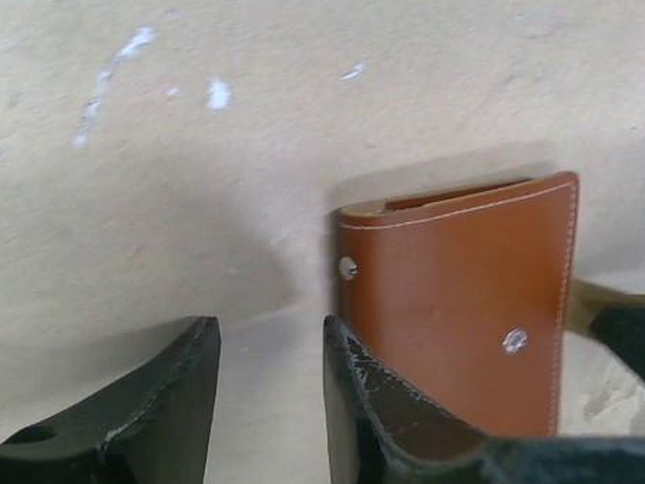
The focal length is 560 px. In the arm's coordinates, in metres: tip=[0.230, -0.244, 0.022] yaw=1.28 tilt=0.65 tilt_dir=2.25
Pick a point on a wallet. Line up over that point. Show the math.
Wallet: pixel (456, 274)
Spot straight below the gripper: (256, 312)
Offset right in the picture ≈ 0.056 m
Offset up in the picture ≈ 0.008 m
Picture right, in the arm's axes = (cos(yaw), sin(yaw)) = (cos(1.28), sin(1.28)) = (0.287, 0.958)
Picture up, in the arm's axes = (-sin(yaw), cos(yaw)) = (-0.958, 0.287)
Move = offset right × picture right + offset up × picture up = 0.056 × (0.287, 0.958) + 0.008 × (-0.958, 0.287) = (0.008, 0.056) m
Goal = tip + move = (0.230, -0.244) + (0.008, 0.056) = (0.238, -0.188) m
Length of the move = √(0.008² + 0.056²) = 0.057 m
Already lined up (within 0.02 m)? 0.057 ≥ 0.02, so no
